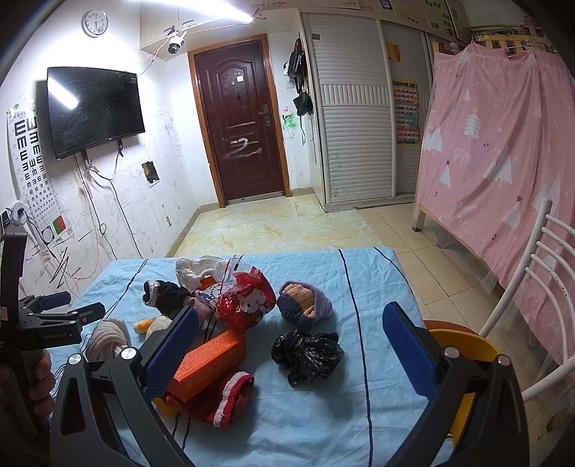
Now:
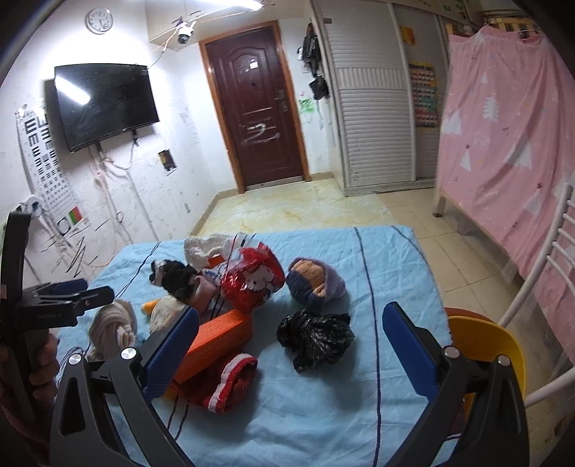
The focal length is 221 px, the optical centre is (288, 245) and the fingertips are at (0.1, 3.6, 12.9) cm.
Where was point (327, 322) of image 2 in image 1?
[318, 342]
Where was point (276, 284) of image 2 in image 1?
[268, 306]
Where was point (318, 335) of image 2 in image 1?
[311, 353]
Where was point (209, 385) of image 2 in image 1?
[211, 403]
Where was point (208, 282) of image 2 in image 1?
[203, 304]
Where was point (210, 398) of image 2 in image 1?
[214, 414]
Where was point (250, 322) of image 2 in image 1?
[245, 342]
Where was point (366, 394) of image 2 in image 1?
[356, 404]
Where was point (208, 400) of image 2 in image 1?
[212, 416]
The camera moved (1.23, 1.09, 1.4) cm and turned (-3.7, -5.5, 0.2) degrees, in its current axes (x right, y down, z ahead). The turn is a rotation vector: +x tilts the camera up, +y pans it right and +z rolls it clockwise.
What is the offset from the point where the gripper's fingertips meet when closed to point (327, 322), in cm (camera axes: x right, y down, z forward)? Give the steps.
Match in image 1: (318, 342)
Lens distortion: too large to triangulate
Depth by eye ≈ 15.2 cm
Right of the camera ≈ 2.8 cm
Down from the camera ≈ 5.6 cm
From the fingertips = (right, down, depth) - fingertips = (2.8, 5.6, 15.2) - (0.1, 3.6, 12.9) = (2.7, 2.0, 2.3) cm
Between the fingers? no
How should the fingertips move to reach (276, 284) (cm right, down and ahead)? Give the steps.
Match in image 1: (268, 306)
Lens distortion: too large to triangulate
Depth by eye ≈ 21.0 cm
Right of the camera = (x - centre x) × depth / focal length = (276 - 288) × 21.0 / 221 = -1.1 cm
Down from the camera = (y - centre y) × depth / focal length = (284 - 245) × 21.0 / 221 = 3.7 cm
From the fingertips = (right, down, depth) - fingertips = (-1.1, 3.7, 21.0) - (0.1, 3.6, 12.9) = (-1.2, 0.1, 8.1) cm
Between the fingers? no
